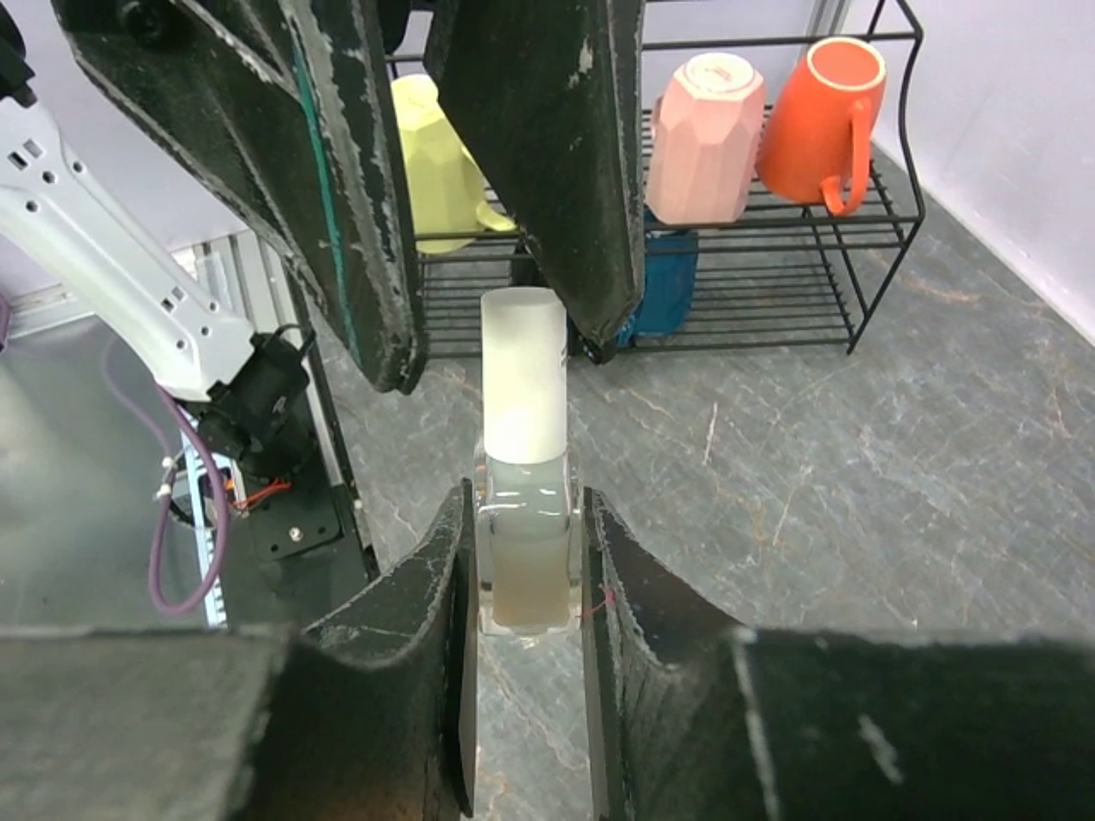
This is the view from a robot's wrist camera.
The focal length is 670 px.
**Question:** Sweeping the white cap at (522, 317) farther from the pale pink cup: fingers go on which side of the white cap at (522, 317), right or left, in the camera view?
**Answer:** Right.

**Question:** In a largest-first ranking, would it be wrong to place the pale pink cup behind the white cap at (522, 317)?
**Answer:** Yes.

**Question:** If someone named the wrong side of the pale pink cup for the bottle at (526, 471) from the camera's view, which side would the error say: left or right?
**Answer:** Right.

**Question:** Rotating the picture 90 degrees counterclockwise, which would sit farther right, the orange mug or the bottle at (526, 471)?
**Answer:** The bottle.

**Question:** Is a small cleared corner of the counter enough for the pale pink cup if it's enough for the bottle at (526, 471)?
**Answer:** No.

**Question:** If you cut out the orange mug and the bottle at (526, 471) and pasted them in a row reversing their left-to-right order, which would be leftmost, the bottle at (526, 471) or the orange mug?
**Answer:** The orange mug.

